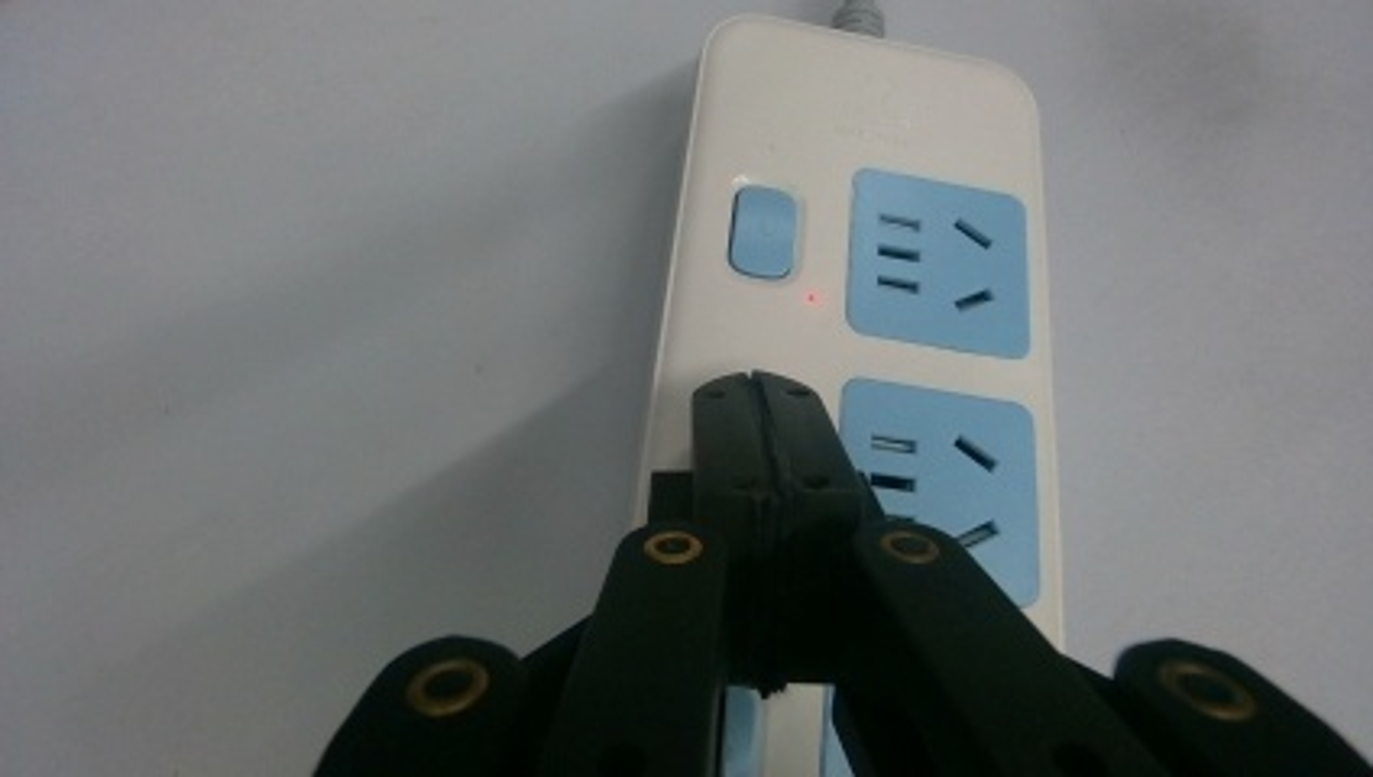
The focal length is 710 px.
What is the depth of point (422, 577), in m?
0.128
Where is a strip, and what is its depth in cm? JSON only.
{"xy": [875, 208], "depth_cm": 12.8}
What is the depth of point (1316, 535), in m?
0.155
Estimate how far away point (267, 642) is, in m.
0.122
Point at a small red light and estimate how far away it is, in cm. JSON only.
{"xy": [811, 299], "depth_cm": 12.1}
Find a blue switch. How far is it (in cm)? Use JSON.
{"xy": [765, 231], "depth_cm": 12.4}
